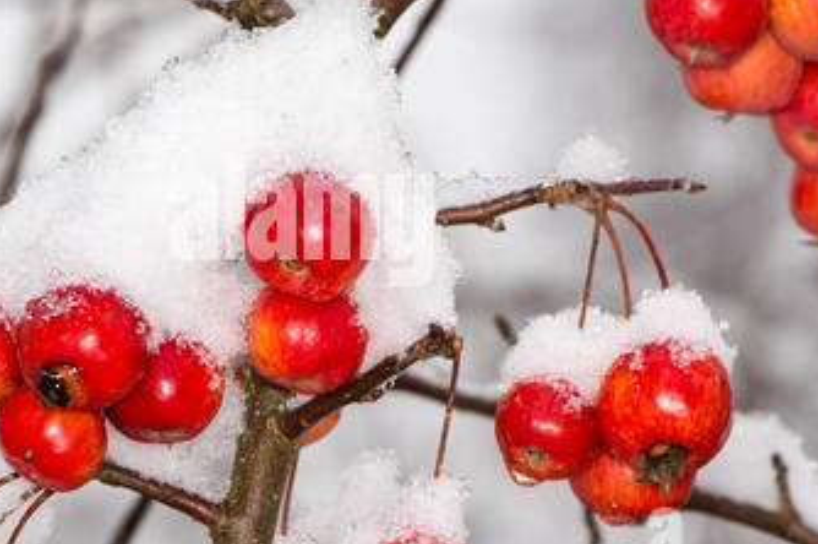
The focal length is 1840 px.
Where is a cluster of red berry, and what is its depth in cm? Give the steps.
Pixel: (620, 430)
Endpoints: (503, 454), (731, 408)
Size in the image = sqrt((731 - 503)^2 + (454 - 408)^2) = 233 px
Actual size: about 3.7 cm
Depth = focal length * actual size / size in the image = 1840 * 3.7 / 233 = 29.2 cm
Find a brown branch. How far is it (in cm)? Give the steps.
Pixel: (559, 197)
Endpoints: (437, 216), (704, 185)
Size in the image = sqrt((704 - 437)^2 + (216 - 185)^2) = 269 px
Actual size: about 4.2 cm
Depth = focal length * actual size / size in the image = 1840 * 4.2 / 269 = 28.7 cm
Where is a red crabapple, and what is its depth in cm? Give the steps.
Pixel: (664, 410)
Endpoints: (630, 464), (701, 351)
Size in the image = sqrt((701 - 630)^2 + (464 - 351)^2) = 133 px
Actual size: about 2.1 cm
Depth = focal length * actual size / size in the image = 1840 * 2.1 / 133 = 29.1 cm
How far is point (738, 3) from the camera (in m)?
0.321
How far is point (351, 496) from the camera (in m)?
0.309
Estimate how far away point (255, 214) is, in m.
0.270
